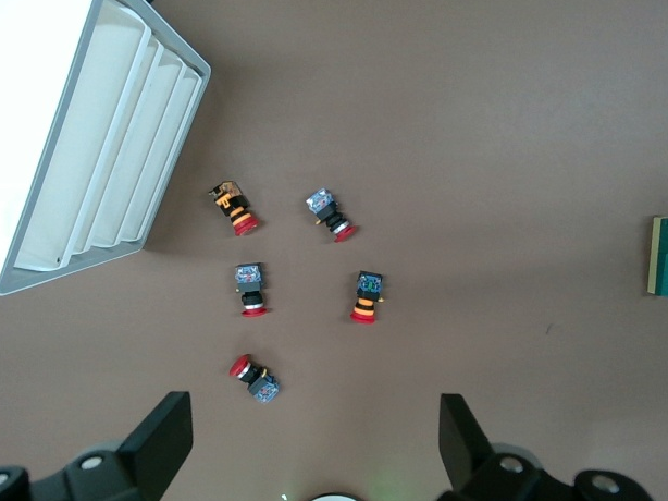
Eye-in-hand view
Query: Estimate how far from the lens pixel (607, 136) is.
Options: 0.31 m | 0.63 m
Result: 0.63 m
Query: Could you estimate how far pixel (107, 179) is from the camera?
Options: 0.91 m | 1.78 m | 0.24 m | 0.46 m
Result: 0.46 m
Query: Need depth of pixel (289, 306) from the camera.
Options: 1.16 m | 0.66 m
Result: 0.66 m
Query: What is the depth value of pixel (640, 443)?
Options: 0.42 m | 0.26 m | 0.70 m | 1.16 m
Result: 0.70 m
